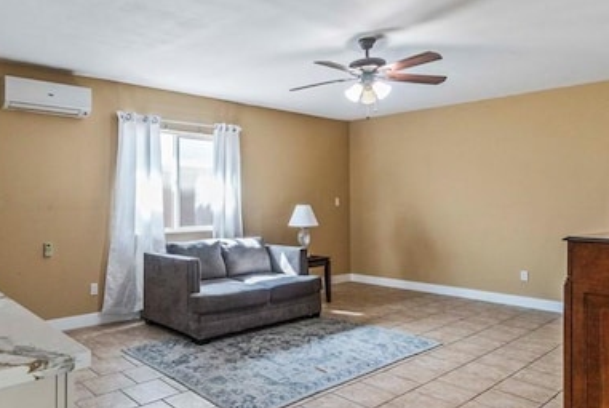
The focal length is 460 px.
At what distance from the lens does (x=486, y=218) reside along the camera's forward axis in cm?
599

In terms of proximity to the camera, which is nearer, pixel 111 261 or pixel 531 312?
pixel 111 261

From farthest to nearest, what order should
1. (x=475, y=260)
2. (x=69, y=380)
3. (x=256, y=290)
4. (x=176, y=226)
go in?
(x=475, y=260) > (x=176, y=226) > (x=256, y=290) > (x=69, y=380)

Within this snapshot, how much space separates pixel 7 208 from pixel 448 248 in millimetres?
5143

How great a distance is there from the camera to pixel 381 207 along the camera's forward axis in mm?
6915

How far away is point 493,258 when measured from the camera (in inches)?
234

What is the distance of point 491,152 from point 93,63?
4.59 meters

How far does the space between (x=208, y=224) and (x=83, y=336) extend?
1974 mm

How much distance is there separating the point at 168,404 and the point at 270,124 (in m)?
4.12

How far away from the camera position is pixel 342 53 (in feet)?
13.0

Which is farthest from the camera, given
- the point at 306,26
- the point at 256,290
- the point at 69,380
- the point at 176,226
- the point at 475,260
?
the point at 475,260

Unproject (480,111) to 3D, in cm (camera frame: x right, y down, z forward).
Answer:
(205, -110, 605)

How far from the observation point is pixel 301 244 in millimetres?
5835

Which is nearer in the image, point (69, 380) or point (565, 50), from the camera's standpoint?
point (69, 380)

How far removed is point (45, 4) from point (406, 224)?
5.21 meters

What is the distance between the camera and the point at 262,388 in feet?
9.58

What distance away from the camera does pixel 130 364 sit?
3225mm

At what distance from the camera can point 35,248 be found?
3.81 meters

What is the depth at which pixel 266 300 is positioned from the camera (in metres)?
4.24

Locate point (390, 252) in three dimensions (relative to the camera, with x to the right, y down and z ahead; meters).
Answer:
(1.16, 0.70, 6.79)

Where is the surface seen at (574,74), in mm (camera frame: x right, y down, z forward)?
(2522, -1227, 4988)

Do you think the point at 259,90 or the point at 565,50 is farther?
the point at 259,90

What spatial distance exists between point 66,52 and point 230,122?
2.32m
